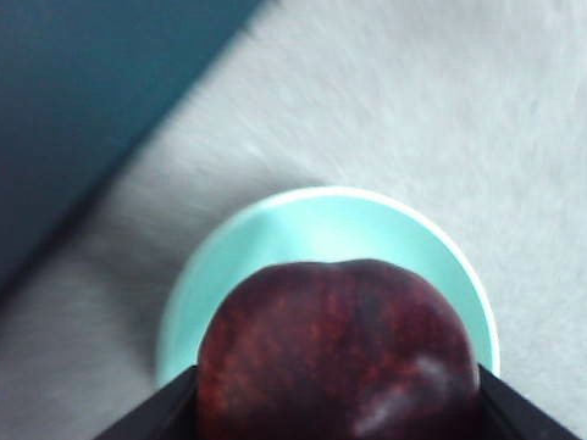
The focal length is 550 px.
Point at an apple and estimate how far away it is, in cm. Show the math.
Location: (338, 405)
Edges: (198, 397), (477, 397)
Size in pixels = 477 − 198 = 279 px
Real size ≈ 5.1 cm
Depth = focal length × real size / size in pixels = 550 × 5.1 / 279 = 10.1 cm
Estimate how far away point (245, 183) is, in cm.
26.4
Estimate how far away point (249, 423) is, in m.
0.097
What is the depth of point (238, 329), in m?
0.104
